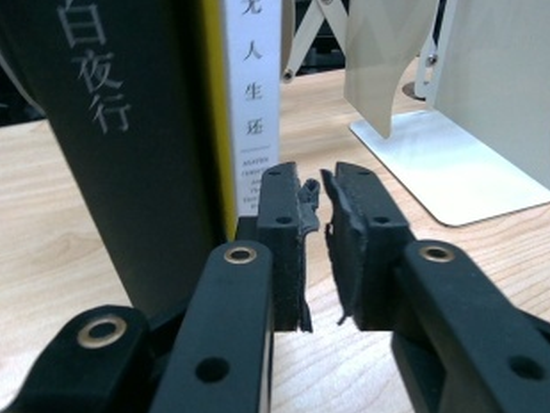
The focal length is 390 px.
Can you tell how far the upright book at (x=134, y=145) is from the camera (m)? 0.113 m
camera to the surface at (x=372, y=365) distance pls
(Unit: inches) 6.3 in
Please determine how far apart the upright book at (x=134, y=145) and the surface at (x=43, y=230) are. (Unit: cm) 16.1 cm
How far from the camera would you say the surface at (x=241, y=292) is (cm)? 6.5 cm
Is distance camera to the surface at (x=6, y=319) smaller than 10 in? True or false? true
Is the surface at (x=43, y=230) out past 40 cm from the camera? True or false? false
